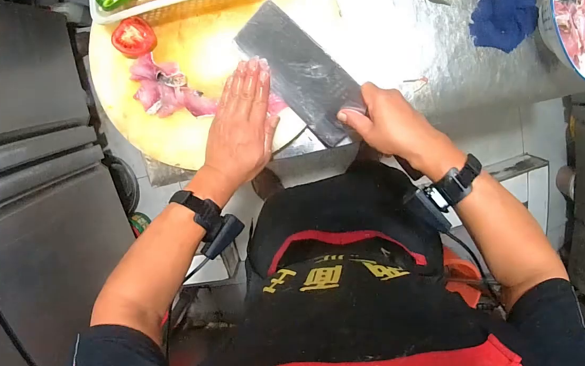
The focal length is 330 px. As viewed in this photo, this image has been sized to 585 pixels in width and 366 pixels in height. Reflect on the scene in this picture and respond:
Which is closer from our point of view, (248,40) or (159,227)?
(159,227)

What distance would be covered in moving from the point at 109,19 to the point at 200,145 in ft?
0.791

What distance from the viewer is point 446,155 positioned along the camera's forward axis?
345mm

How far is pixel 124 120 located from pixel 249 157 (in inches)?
9.01

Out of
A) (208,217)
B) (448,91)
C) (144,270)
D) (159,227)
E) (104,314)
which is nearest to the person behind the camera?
(104,314)

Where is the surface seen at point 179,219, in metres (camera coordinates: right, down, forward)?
(-0.139, 0.046, 0.384)

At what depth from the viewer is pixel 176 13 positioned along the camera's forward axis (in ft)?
1.411

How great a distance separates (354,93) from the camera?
419mm

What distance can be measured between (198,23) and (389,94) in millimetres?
296

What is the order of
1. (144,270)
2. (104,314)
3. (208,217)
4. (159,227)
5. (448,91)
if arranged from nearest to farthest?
(104,314)
(144,270)
(159,227)
(208,217)
(448,91)

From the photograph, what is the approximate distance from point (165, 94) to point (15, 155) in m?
0.659

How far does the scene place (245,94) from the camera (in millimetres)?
441

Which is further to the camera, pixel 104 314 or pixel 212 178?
pixel 212 178

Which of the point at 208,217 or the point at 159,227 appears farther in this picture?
the point at 208,217

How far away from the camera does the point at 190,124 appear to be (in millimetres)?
475

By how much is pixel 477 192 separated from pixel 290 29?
315 mm

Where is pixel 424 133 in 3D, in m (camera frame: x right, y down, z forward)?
(0.158, -0.057, 0.363)

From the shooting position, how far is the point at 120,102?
47.0 centimetres

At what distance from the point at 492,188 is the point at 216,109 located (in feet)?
1.265

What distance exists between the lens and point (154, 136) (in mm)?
482

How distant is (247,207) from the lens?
1310 mm

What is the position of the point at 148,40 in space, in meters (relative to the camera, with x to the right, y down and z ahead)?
(-0.216, -0.216, 0.426)

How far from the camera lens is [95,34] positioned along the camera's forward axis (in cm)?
43.9
